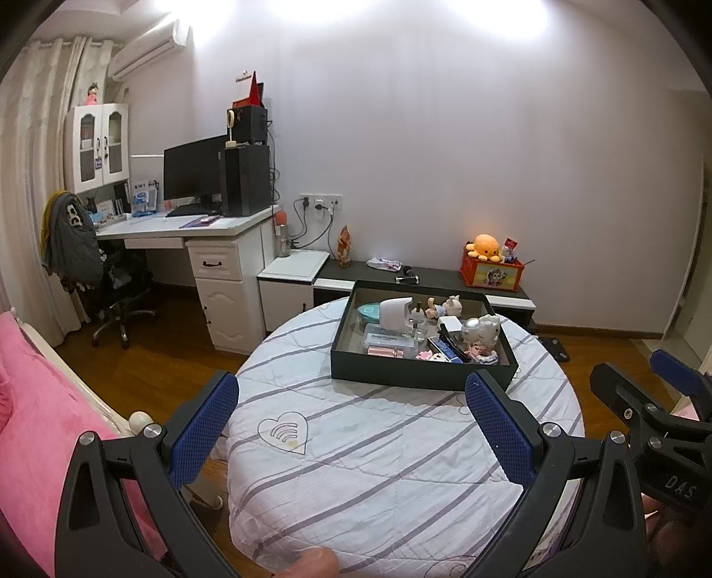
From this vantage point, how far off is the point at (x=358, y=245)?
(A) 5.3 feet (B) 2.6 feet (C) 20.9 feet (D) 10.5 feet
(A) 5.3 feet
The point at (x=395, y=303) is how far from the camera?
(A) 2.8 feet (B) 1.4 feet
(B) 1.4 feet
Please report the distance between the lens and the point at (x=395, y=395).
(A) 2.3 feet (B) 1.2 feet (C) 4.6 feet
(B) 1.2 feet
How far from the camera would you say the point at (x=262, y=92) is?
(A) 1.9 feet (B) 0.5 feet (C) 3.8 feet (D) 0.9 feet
(C) 3.8 feet
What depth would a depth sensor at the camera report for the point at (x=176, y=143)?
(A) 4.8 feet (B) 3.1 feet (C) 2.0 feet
(A) 4.8 feet
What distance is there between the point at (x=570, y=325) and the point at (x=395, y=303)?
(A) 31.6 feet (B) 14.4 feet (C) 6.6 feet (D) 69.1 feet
(C) 6.6 feet
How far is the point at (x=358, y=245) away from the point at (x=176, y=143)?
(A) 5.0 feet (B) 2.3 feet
(A) 5.0 feet
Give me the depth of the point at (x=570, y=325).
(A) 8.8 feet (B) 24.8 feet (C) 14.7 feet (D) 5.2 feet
(D) 5.2 feet
